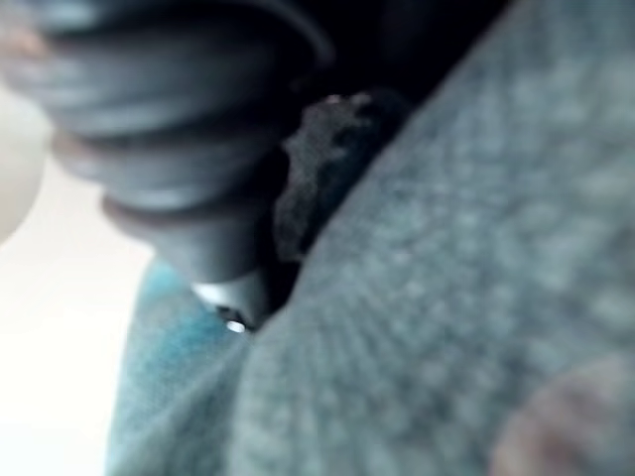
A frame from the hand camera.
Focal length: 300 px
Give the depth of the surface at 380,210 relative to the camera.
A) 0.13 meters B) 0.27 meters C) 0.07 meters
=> C
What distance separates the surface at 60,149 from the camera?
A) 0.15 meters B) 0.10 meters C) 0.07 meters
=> C
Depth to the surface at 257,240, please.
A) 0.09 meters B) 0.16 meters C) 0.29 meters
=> A
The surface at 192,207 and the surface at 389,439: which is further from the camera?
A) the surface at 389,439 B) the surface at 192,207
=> B
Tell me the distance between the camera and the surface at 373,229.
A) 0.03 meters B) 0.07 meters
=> B
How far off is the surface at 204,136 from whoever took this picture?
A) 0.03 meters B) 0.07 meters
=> B
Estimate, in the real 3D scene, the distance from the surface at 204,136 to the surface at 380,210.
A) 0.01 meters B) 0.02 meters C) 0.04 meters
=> C
